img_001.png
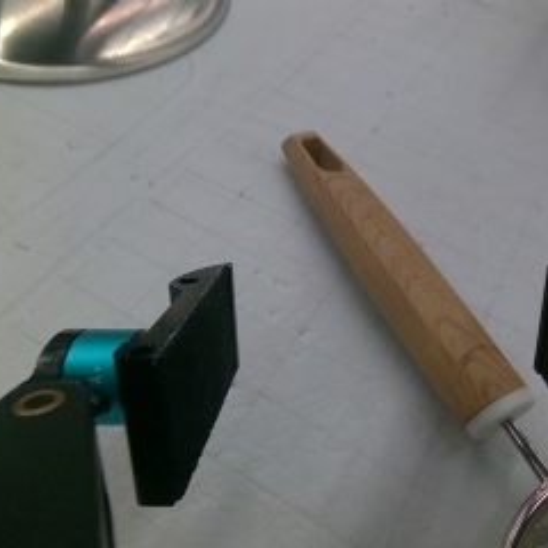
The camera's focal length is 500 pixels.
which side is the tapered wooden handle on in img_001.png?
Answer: right
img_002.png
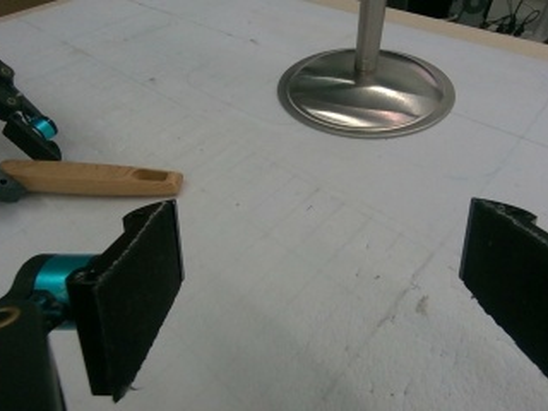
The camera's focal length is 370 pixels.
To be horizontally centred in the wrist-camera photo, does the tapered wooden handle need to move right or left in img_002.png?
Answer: right
